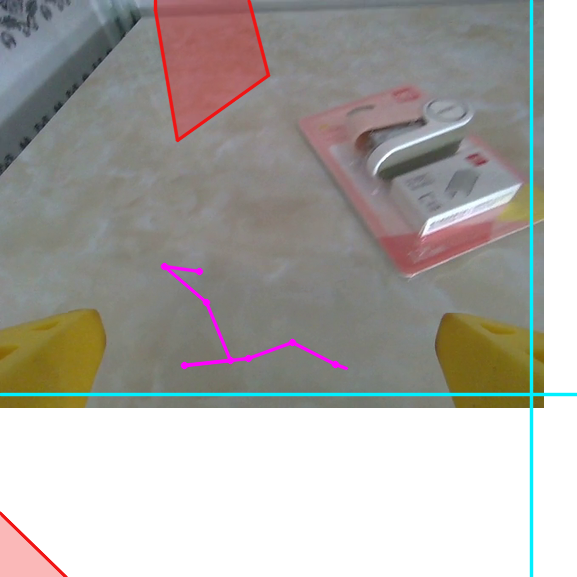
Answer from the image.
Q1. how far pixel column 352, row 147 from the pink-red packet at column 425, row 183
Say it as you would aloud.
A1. Two inches

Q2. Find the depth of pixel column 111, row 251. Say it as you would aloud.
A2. Eight inches

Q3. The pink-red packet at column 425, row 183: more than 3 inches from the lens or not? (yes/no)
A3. Yes

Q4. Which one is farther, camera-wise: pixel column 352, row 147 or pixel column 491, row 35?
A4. Pixel column 491, row 35

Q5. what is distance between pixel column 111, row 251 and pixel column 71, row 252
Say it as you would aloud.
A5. One inch

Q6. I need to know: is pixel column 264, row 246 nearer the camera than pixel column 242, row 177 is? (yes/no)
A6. Yes

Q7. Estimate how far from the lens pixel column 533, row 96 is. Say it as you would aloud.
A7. Nine inches

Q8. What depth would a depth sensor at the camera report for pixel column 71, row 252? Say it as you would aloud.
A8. Eight inches

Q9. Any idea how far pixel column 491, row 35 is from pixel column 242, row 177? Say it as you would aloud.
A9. Ten inches

